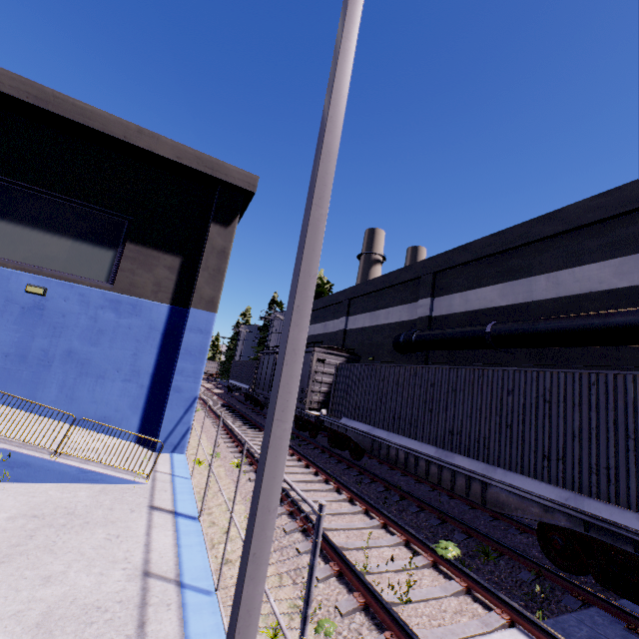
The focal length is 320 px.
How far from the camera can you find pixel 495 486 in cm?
751

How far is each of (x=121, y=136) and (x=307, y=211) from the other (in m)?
11.4

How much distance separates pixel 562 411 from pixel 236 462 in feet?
29.7

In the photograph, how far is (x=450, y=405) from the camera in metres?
9.25

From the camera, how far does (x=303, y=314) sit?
2822 millimetres

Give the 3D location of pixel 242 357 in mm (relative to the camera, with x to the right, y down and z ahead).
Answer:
(-14932, 7418, 61656)

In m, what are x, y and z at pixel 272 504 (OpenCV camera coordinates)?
(-0.38, 1.47, 2.53)

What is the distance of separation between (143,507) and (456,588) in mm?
6165

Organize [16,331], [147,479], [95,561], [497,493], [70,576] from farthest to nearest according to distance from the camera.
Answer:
[16,331] → [147,479] → [497,493] → [95,561] → [70,576]

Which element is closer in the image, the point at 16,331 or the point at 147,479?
the point at 147,479

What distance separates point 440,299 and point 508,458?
1074 cm

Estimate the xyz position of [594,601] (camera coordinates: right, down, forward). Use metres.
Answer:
(4.80, 4.92, 5.57)

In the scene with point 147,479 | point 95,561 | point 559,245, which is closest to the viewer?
point 95,561

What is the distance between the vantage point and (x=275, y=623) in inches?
165

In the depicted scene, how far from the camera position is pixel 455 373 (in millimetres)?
9328

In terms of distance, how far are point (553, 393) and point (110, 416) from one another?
12.7m

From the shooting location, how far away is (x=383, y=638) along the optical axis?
3.99m

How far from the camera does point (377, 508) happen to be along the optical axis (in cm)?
789

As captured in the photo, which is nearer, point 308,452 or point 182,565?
point 182,565

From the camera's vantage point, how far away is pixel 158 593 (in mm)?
4332

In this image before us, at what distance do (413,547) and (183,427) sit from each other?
26.5ft

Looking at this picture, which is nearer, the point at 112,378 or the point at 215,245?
the point at 112,378

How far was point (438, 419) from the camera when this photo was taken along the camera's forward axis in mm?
9531
